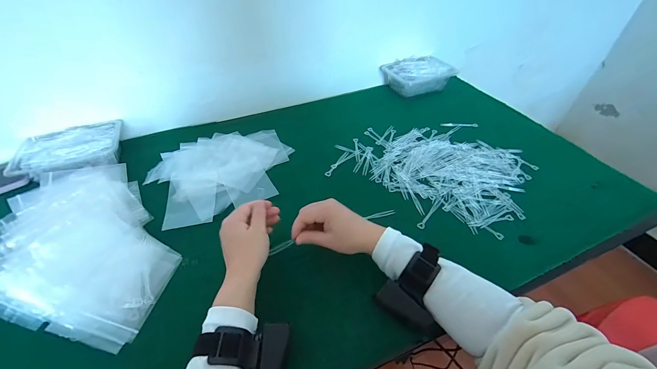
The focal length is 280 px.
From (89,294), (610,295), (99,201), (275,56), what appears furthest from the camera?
(610,295)

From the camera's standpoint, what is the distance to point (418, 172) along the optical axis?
0.55 metres

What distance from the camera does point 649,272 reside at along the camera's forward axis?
1.14 meters

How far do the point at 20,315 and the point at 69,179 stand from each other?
216 mm

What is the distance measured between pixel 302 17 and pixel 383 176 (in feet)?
2.38

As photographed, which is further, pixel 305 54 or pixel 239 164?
pixel 305 54

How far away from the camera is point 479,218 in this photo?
47.0 centimetres

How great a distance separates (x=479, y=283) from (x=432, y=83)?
54.4 centimetres

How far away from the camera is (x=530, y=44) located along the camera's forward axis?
4.260ft

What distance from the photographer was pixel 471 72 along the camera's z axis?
167.1 centimetres

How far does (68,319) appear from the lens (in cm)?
34.1

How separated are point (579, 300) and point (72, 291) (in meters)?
1.53

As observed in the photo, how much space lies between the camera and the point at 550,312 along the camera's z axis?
12.01 inches

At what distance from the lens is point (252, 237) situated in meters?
0.36

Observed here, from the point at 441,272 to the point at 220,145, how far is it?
0.48 m

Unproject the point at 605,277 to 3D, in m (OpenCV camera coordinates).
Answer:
(1.091, 0.366, 1.106)

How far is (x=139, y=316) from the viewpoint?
0.37 metres

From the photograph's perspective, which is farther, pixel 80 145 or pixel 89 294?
pixel 80 145

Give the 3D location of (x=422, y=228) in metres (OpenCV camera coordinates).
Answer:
(0.154, 0.072, 0.462)

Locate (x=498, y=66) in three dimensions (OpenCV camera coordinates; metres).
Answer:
(0.913, -0.636, 1.510)

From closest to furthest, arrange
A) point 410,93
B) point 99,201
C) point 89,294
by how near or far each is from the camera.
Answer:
1. point 89,294
2. point 99,201
3. point 410,93

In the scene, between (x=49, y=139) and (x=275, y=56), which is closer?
(x=49, y=139)

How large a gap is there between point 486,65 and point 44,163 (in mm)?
1862
